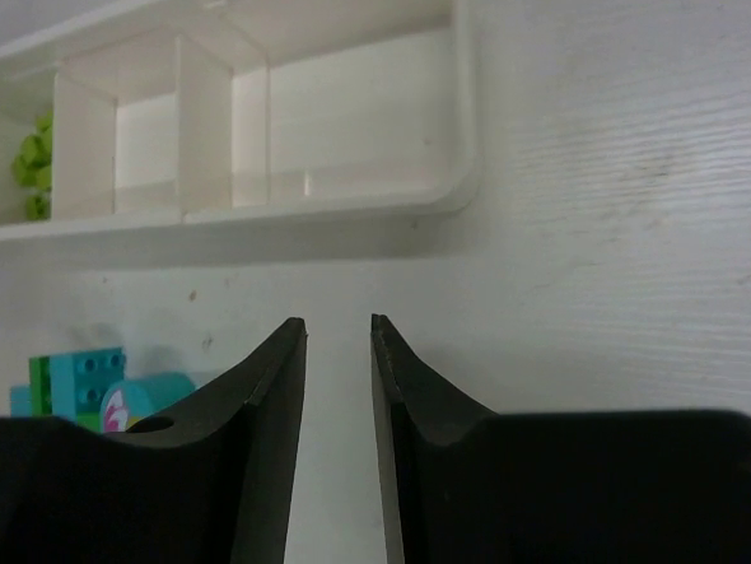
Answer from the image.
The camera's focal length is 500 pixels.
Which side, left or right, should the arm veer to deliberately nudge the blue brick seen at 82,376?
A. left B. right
A.
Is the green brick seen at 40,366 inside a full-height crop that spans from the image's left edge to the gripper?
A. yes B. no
A.
